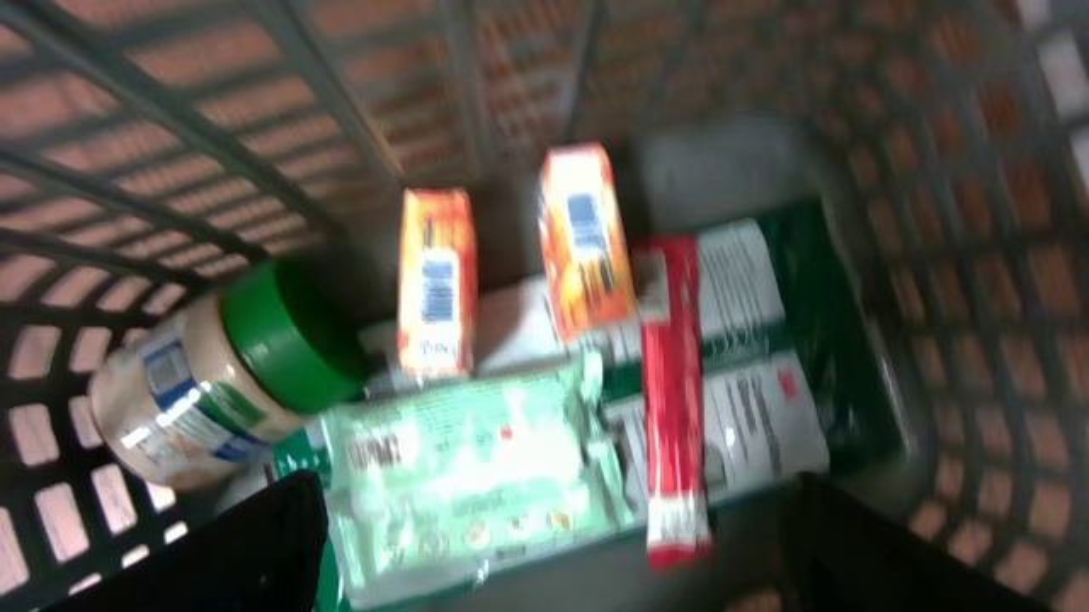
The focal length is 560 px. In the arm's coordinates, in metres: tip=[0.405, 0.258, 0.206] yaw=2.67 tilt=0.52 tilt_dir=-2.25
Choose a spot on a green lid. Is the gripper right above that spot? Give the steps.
Green lid: pixel (293, 339)
Spot straight below the gripper: (506, 397)
Offset right in the image: about -0.080 m
Offset up in the image: about 0.027 m
Image right, in the arm's axes = (cos(yaw), sin(yaw)) = (cos(2.67), sin(2.67)) = (-0.891, 0.454)
Image up, in the arm's axes = (-sin(yaw), cos(yaw)) = (-0.454, -0.891)
Move = offset right * image right + offset up * image up = -0.080 * (-0.891, 0.454) + 0.027 * (-0.454, -0.891) = (0.059, -0.060) m
Goal = tip + move = (0.405, 0.258) + (0.059, -0.060) = (0.464, 0.198) m
Distance to move = sqrt(0.059^2 + (-0.060)^2) = 0.084 m
Lined up (within 0.02 m)? 0.084 >= 0.02, so no
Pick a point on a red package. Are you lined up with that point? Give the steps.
Red package: pixel (667, 260)
Spot straight below the gripper: (506, 397)
Offset right in the image: about 0.078 m
Offset up in the image: about 0.065 m
Image right, in the arm's axes = (cos(yaw), sin(yaw)) = (cos(2.67), sin(2.67)) = (-0.891, 0.454)
Image up, in the arm's axes = (-sin(yaw), cos(yaw)) = (-0.454, -0.891)
Move = offset right * image right + offset up * image up = 0.078 * (-0.891, 0.454) + 0.065 * (-0.454, -0.891) = (-0.099, -0.023) m
Goal = tip + move = (0.405, 0.258) + (-0.099, -0.023) = (0.306, 0.235) m
Distance to move = sqrt((-0.099)^2 + (-0.023)^2) = 0.102 m
Lined up (within 0.02 m)? 0.102 >= 0.02, so no
